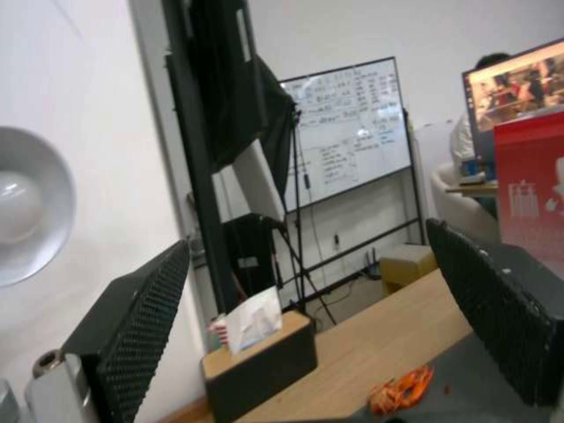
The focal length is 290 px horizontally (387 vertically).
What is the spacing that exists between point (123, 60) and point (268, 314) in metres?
0.489

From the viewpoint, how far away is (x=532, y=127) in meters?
0.384

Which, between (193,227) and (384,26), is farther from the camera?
(384,26)

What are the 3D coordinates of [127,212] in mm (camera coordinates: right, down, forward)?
(-306, -2, 569)

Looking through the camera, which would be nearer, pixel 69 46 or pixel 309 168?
pixel 69 46

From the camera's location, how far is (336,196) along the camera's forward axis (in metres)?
2.800

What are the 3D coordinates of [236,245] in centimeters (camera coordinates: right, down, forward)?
(-42.3, 23.1, 274.1)

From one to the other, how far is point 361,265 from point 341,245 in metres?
0.309

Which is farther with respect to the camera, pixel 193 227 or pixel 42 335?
pixel 193 227

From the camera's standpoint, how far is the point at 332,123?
8.884 ft

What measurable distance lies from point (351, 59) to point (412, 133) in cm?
88.6

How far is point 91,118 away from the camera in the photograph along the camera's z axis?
1.799ft

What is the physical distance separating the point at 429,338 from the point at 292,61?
2.469 meters

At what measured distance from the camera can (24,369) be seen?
52.1 cm

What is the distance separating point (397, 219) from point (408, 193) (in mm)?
264

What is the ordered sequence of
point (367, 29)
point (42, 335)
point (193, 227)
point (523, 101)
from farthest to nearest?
point (367, 29), point (193, 227), point (523, 101), point (42, 335)

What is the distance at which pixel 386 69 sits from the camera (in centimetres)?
292.2

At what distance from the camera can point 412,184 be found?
3.341 metres

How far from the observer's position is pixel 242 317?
1.987ft

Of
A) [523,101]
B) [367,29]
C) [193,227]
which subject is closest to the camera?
[523,101]

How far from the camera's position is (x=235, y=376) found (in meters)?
0.531

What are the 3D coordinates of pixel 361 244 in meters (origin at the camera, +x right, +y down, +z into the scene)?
(0.880, 0.249, 3.123)

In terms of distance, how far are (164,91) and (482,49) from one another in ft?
12.076
